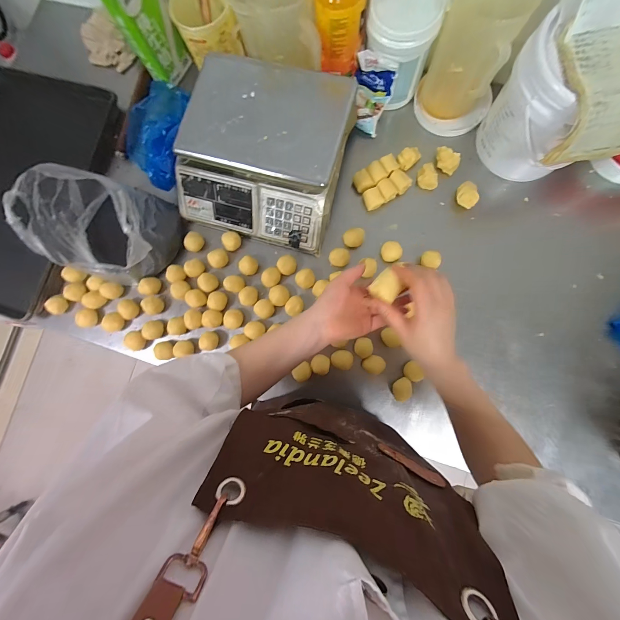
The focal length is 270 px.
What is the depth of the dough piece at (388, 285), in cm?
36.7
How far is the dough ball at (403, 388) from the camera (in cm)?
54.9
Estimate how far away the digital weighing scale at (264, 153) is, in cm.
55.4
